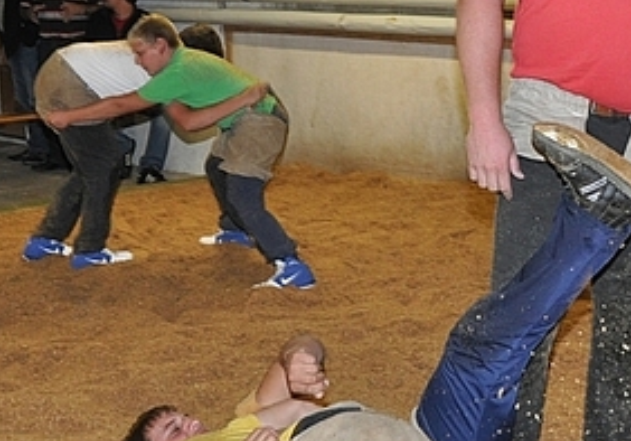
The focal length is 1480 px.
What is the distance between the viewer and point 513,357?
2930mm

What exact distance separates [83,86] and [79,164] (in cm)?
37

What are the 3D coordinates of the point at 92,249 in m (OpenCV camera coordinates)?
(-1.03, 0.13, 6.89)

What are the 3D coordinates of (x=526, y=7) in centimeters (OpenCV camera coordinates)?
(43, -44, 303)

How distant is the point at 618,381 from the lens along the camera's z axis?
3.18 metres

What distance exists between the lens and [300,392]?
3730 millimetres

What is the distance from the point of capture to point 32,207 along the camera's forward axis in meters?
8.49

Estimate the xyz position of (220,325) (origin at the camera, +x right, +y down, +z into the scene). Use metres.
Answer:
(-0.37, 0.41, 5.78)

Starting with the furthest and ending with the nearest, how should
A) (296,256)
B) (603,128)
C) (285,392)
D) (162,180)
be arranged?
(162,180) → (296,256) → (285,392) → (603,128)

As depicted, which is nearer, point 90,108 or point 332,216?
point 90,108

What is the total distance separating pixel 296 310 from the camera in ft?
19.7

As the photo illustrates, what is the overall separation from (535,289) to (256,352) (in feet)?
8.47

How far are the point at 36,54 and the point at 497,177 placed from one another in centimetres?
805

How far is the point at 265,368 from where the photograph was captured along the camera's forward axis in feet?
16.9

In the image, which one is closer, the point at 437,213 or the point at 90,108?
the point at 90,108

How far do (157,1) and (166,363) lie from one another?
227 inches

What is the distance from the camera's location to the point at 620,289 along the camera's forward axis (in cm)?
315

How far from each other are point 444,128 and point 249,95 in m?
2.70

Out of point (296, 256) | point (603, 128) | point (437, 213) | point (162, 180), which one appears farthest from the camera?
point (162, 180)

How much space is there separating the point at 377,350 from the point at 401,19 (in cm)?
385

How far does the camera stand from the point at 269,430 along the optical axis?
2.93m

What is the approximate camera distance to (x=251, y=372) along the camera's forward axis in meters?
5.12

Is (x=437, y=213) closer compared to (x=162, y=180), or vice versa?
(x=437, y=213)
